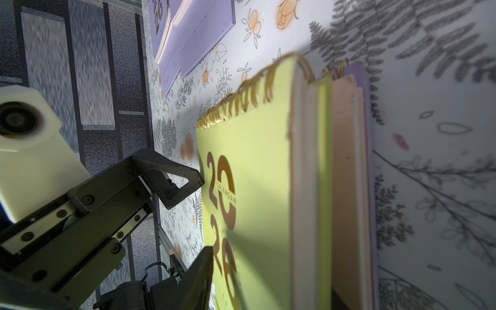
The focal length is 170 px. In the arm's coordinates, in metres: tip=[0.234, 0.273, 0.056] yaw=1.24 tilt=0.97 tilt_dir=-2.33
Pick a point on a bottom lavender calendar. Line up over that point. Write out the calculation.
Bottom lavender calendar: at (367, 134)
Going straight down, the gripper lands at: (251, 255)
Gap right in the image ≈ 0.038 m
Gap up in the image ≈ 0.062 m
Image right, in the arm's axes = (cos(yaw), sin(yaw)) = (cos(1.24), sin(1.24)) = (0.325, 0.946)
Image up, in the arm's axes = (-sin(yaw), cos(yaw)) = (-0.946, 0.325)
Move = gap right × image right + gap up × image up = 0.038 × (0.325, 0.946) + 0.062 × (-0.946, 0.325) = (-0.046, 0.056) m
New position = tip + move = (0.234, 0.273) + (-0.046, 0.056) = (0.188, 0.329) m
Distance to move = √((-0.046)² + 0.056²) = 0.072 m
Lined up to begin with (within 0.02 m)? 0.072 ≥ 0.02, so no
